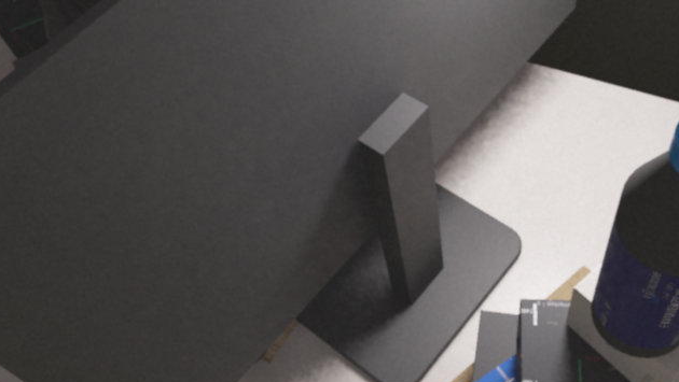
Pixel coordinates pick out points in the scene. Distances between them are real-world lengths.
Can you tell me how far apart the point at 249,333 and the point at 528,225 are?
365mm

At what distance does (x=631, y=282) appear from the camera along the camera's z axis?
1.295 ft

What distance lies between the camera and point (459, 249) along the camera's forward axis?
0.830m

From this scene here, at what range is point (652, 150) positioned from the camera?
2.858 ft

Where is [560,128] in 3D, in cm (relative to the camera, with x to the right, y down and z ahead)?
(25.8, -7.3, 90.6)

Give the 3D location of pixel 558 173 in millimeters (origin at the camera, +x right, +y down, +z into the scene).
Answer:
(247, -19, 873)

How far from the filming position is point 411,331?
31.01 inches

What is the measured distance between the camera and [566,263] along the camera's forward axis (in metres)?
0.813

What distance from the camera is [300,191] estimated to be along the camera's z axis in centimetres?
56.7

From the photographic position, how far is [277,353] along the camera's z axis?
80.9 centimetres

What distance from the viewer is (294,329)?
2.692 ft

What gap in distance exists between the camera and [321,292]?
0.828 meters

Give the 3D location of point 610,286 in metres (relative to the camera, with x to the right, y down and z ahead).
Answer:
(0.147, 0.052, 0.420)
